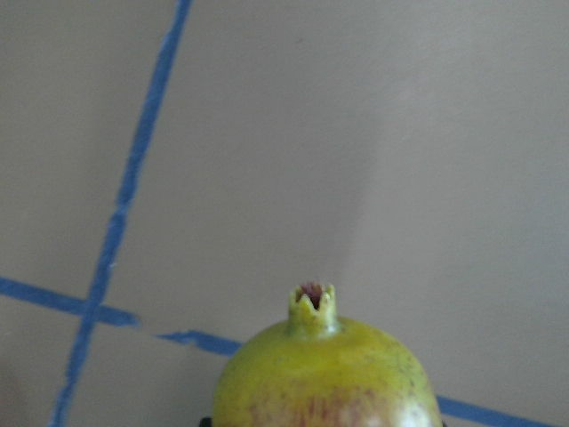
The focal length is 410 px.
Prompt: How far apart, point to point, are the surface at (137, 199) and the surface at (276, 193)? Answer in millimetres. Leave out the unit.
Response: 84

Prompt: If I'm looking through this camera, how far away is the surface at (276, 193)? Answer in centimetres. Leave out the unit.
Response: 25.2

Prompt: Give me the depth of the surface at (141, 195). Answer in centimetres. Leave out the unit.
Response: 24.9

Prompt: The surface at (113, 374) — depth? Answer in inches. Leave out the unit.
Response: 9.6

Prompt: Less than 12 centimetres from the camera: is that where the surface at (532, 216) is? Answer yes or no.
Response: no

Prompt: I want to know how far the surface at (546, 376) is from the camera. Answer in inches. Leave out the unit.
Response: 10.1

